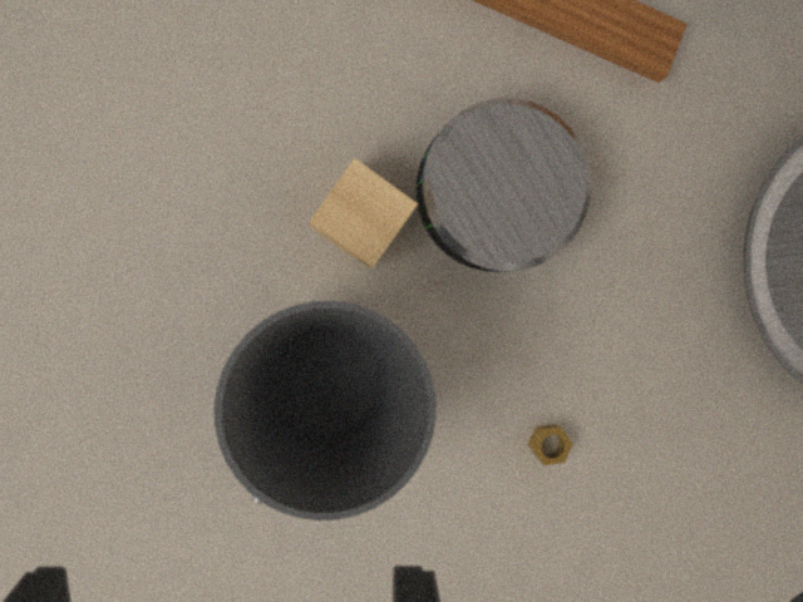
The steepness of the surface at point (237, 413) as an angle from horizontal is 82 deg.
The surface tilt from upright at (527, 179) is 90 deg.
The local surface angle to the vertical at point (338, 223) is 90 deg.
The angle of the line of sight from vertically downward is 7 deg.
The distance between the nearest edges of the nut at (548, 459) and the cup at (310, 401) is 0.08m.
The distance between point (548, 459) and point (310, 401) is 0.13m.
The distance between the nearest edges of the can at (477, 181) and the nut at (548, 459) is 0.09m.
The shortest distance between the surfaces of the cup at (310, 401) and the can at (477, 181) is 0.06m.
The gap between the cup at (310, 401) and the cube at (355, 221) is 0.03m.
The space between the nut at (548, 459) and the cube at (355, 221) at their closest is 0.12m.
